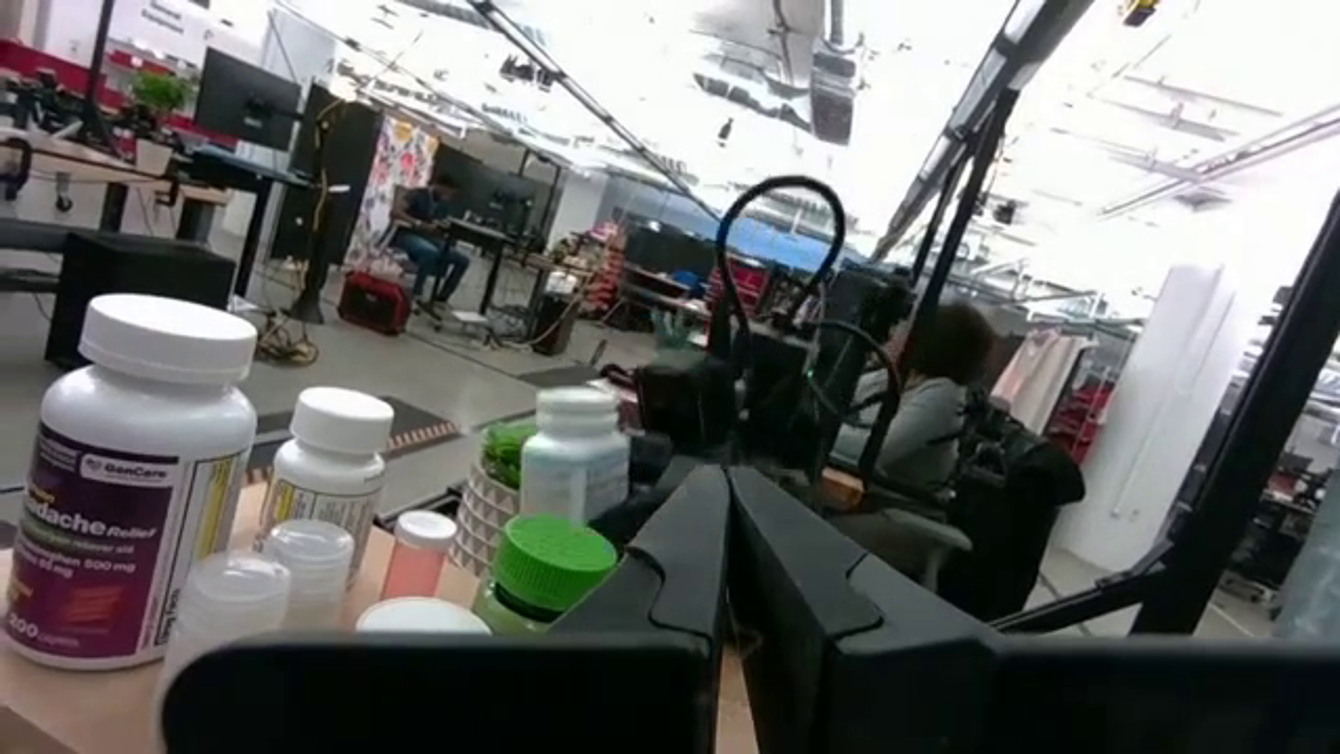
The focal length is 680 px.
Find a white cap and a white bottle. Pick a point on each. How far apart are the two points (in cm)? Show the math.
White cap: at (160, 338), depth ≈ 22.6 cm
White bottle: at (327, 480), depth ≈ 31.1 cm
Offset in the image plane ≈ 6.2 cm
Depth offset = 31.1 - 22.6 = 8.5 cm
Distance = √(offset in the image plane² + depth offset²) = √(6.2² + 8.5²) = 10.5 cm
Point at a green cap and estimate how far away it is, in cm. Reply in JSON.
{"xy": [555, 558], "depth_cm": 24.2}
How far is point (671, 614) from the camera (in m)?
0.061
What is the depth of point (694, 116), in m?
5.490
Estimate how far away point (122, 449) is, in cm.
22.6
